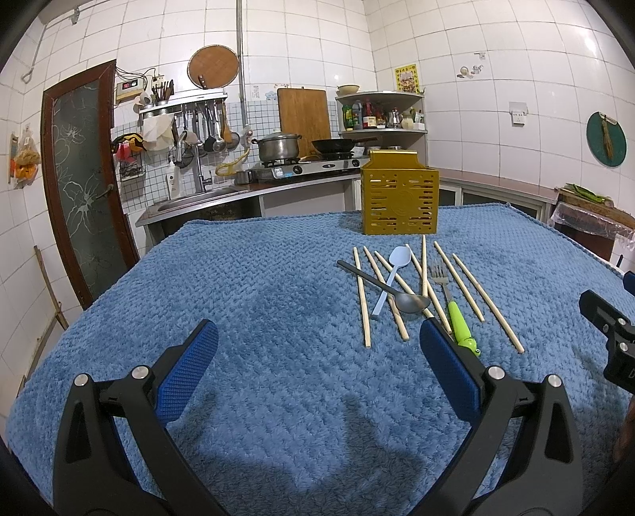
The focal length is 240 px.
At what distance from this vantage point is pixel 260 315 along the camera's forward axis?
0.867 ft

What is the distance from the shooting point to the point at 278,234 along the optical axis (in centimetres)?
50.4

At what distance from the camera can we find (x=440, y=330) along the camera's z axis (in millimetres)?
93

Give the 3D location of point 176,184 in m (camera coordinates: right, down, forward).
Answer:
(-0.885, -0.430, 1.317)

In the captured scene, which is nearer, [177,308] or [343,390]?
[343,390]

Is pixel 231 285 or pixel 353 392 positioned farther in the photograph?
pixel 231 285

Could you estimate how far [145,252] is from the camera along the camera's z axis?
54.59 inches

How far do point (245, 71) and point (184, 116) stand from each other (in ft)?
1.81

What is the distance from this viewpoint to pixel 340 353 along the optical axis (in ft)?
0.68

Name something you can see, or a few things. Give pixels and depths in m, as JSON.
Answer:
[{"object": "perforated gold utensil holder", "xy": [401, 198], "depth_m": 0.434}, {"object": "dark metal spoon", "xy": [412, 302], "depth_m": 0.243}, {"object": "blue-blanketed table", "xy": [257, 302], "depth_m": 0.289}, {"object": "light-blue spoon", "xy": [390, 278], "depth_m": 0.297}, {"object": "green-handled fork", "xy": [457, 314], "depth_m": 0.221}]

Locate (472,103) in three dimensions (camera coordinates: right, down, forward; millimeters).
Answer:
(1138, -1091, 1272)

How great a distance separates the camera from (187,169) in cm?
135.8

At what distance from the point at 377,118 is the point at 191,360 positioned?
212.1cm

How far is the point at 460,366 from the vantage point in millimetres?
70

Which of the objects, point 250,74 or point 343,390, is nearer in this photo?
point 343,390

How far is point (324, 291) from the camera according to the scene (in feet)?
0.99

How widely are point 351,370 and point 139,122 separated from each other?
1733 mm

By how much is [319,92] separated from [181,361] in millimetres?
2081
